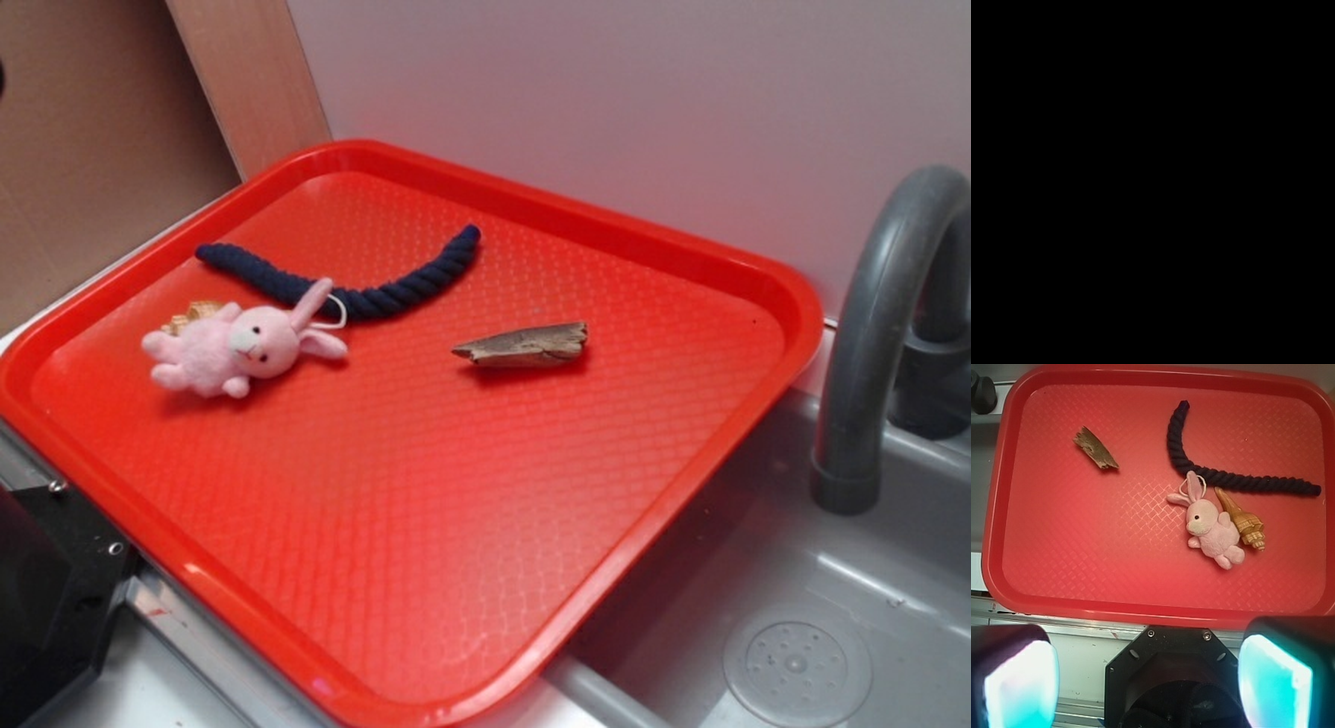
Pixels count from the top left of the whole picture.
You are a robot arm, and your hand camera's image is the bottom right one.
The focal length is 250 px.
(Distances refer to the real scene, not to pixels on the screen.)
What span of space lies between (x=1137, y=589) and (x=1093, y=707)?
0.456ft

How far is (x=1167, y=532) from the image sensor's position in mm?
277

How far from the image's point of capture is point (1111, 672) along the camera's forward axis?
0.254 meters

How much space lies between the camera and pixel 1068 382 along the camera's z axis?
0.300 m

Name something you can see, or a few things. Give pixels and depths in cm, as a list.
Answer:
- grey-brown pointed wood chip (1096, 447): 27.7 cm

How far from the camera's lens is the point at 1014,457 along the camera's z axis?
290 millimetres

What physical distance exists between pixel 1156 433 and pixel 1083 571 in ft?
0.593

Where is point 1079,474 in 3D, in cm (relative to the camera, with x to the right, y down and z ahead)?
(-8.6, -8.3, 28.6)

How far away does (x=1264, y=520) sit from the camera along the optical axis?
0.277 meters

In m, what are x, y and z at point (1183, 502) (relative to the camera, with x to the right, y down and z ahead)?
(0.033, -0.046, 0.269)

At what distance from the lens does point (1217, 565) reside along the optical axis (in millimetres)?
272

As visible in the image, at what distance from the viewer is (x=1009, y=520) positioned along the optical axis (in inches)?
11.02

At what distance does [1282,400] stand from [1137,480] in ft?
0.659

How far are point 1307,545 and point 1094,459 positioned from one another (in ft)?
0.829

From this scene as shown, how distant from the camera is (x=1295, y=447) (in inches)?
11.27
